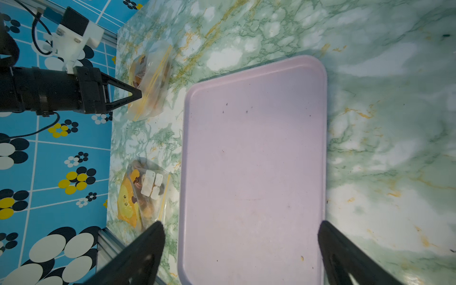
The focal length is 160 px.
Q: The ziploc bag at 141,200 and the lilac tray at 254,187: which one is closer to the gripper's fingertips?
A: lilac tray
Q: Moving the yellow zip strip at 168,51 toward the lilac tray at 254,187: is that a move to the left or to the right in this view?
A: right
Q: If the robot picked up the lilac tray at 254,187 and carried it to the yellow zip strip at 168,51, would that object end up farther from the camera or closer to it than where it started?
A: farther
